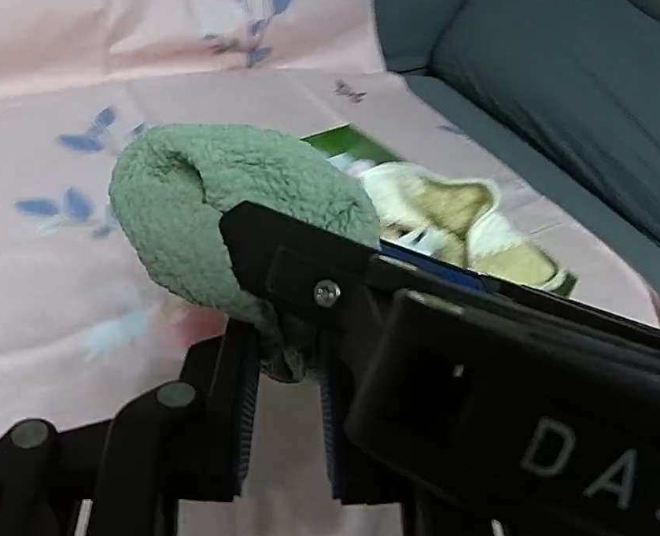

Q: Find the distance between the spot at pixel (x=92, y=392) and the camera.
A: The depth is 11.0in.
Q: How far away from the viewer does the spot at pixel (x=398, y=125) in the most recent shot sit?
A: 26.4in.
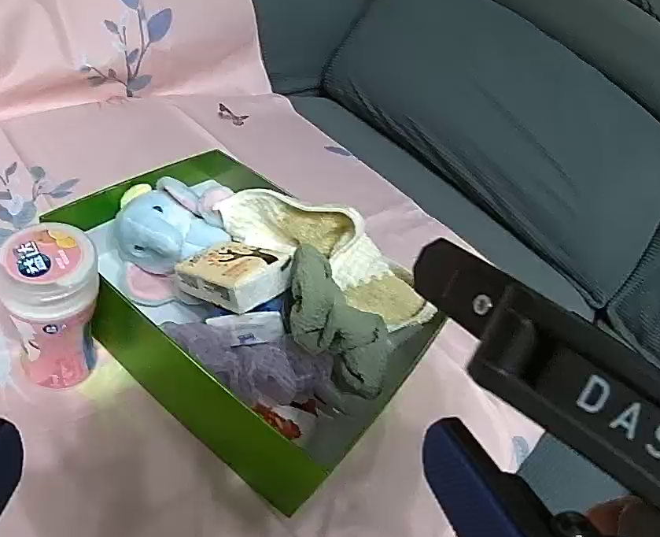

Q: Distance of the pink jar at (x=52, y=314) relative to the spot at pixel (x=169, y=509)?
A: Straight line: 5.4in.
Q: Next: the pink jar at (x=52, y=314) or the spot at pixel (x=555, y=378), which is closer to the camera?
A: The spot at pixel (x=555, y=378) is nearer.
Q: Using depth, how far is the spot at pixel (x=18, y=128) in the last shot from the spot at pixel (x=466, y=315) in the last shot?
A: About 22.9in, straight-line.
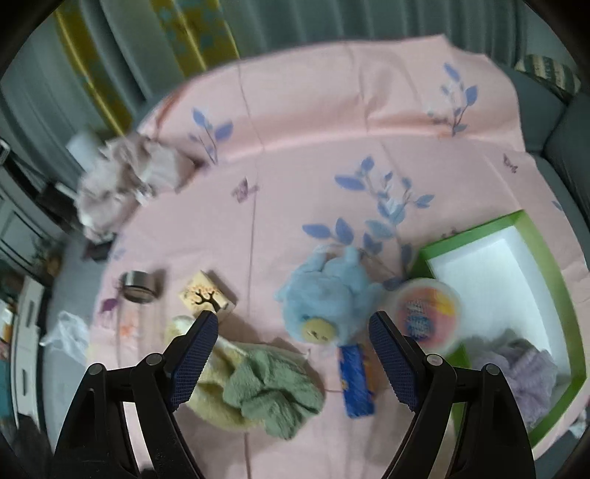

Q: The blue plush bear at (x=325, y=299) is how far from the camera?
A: Around 7.5in.
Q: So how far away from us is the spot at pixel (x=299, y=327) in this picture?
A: 7.6in from the camera.
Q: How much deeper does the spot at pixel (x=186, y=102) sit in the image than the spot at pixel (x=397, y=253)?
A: Depth difference is 5.1in.
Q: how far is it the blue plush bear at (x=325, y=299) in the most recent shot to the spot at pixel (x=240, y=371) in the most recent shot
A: It comes to 4.4in.
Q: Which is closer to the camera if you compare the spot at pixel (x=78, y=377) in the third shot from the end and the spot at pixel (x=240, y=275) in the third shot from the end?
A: That would be the spot at pixel (x=240, y=275) in the third shot from the end.
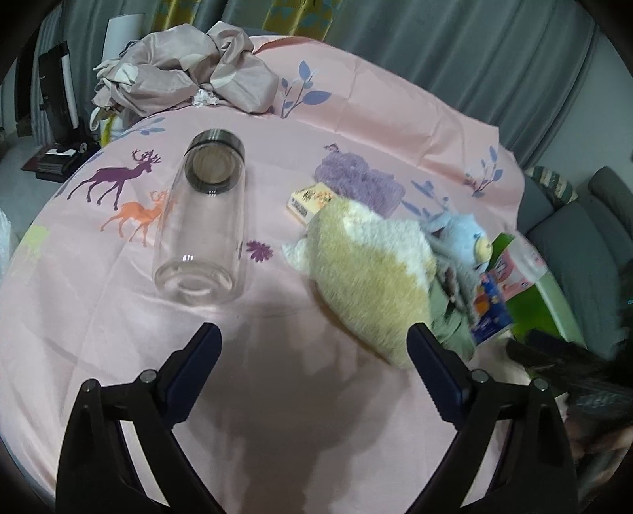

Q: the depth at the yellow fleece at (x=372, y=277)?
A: It's about 5.7in away.
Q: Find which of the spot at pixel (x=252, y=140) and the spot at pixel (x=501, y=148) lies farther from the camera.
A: The spot at pixel (x=501, y=148).
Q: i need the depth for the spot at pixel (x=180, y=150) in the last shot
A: 10.1in from the camera.
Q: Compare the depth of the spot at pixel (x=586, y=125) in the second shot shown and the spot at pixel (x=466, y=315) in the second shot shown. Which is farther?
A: The spot at pixel (x=586, y=125) in the second shot shown, I'd say.
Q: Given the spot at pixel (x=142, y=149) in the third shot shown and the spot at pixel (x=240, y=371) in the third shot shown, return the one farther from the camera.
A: My answer is the spot at pixel (x=142, y=149) in the third shot shown.
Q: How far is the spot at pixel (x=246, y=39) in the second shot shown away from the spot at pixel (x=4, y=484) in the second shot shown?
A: Best guess: 31.8in.
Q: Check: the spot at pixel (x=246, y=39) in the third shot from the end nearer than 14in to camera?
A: no
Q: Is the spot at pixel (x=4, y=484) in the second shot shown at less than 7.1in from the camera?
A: yes
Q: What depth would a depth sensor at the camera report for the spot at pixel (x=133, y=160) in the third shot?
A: 15.5in, roughly.
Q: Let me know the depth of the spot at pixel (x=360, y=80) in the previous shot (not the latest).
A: It's roughly 14.1in from the lens.
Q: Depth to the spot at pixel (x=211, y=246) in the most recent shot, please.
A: It's about 7.6in away.
